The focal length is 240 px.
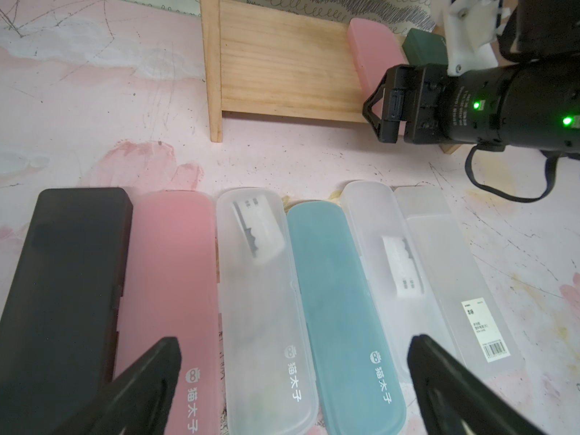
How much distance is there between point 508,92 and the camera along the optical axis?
0.166 meters

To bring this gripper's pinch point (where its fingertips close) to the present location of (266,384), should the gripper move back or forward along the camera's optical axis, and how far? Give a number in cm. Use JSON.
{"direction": "forward", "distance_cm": 10.7}

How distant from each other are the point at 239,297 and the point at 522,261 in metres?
0.403

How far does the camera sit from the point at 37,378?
176 mm

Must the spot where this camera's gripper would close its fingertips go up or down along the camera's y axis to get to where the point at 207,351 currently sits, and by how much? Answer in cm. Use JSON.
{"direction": "down", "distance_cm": 5.4}

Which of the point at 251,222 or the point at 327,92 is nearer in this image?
the point at 251,222

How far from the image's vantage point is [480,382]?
0.227ft

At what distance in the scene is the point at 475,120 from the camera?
0.191m

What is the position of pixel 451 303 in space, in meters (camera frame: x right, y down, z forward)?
(0.196, 0.097, 0.294)

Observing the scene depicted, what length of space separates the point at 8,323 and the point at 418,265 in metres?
0.389

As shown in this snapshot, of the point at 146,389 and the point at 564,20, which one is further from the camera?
the point at 564,20

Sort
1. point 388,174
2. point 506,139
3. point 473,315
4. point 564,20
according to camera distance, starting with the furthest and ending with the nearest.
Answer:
point 388,174 → point 473,315 → point 506,139 → point 564,20

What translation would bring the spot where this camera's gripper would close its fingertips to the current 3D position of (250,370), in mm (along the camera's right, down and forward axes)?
(-34, 70, 109)

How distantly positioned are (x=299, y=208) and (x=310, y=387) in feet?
0.542

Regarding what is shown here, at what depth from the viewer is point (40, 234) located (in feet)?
0.696

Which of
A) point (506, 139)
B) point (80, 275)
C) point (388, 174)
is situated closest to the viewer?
point (506, 139)

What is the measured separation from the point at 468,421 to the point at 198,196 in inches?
10.11

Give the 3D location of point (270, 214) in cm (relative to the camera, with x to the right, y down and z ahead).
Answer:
(-2.2, -0.4, 27.5)

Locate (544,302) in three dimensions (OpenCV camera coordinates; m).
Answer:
(0.343, 0.107, 0.324)

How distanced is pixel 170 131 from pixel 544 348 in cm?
52.9

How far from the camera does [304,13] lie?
46.9cm

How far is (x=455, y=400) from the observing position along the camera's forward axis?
0.072 meters

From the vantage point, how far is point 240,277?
0.238 metres

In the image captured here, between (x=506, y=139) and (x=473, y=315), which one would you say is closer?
(x=506, y=139)

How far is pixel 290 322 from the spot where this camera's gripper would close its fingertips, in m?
0.141

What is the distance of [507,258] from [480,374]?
0.555 ft

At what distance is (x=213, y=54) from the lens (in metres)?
0.225
